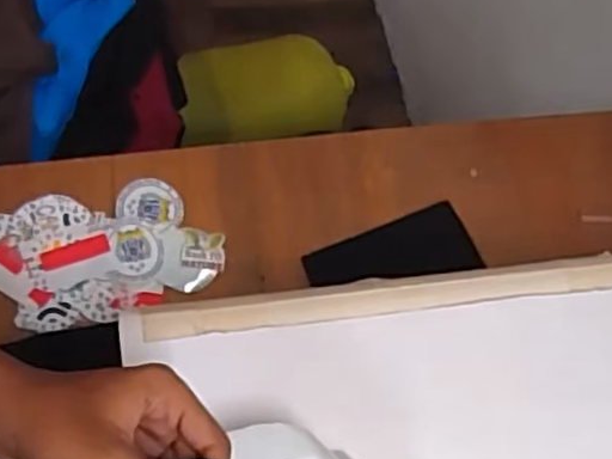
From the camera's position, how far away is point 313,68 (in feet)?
5.315

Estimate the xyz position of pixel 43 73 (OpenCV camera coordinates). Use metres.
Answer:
(-0.317, -0.188, 0.895)

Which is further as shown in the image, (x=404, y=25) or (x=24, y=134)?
(x=404, y=25)

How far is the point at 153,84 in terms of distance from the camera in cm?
99.1

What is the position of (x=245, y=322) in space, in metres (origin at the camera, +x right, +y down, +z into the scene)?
(-0.049, 0.069, 0.590)

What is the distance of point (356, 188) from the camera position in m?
0.818

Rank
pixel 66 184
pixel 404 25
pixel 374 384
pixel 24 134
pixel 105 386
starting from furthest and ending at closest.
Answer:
pixel 404 25 → pixel 24 134 → pixel 66 184 → pixel 374 384 → pixel 105 386

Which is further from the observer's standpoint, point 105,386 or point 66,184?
point 66,184

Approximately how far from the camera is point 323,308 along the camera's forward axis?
1.985 ft

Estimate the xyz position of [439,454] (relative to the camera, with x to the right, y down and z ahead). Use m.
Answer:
(0.088, 0.159, 0.592)

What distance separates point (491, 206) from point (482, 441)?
1.010 ft

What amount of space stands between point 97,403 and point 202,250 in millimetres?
375

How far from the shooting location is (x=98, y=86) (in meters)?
0.986

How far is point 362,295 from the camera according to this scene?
617 millimetres

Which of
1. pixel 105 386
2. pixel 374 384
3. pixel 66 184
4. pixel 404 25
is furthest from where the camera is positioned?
pixel 404 25

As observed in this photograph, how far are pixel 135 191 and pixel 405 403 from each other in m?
0.337

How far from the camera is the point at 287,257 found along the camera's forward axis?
79.6 centimetres

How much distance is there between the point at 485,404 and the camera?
1.990 feet

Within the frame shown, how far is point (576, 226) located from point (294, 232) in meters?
0.296

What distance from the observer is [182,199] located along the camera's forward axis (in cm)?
78.3

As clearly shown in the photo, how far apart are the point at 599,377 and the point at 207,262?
337 millimetres

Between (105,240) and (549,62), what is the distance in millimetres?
1366

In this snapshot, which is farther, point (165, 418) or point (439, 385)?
point (439, 385)
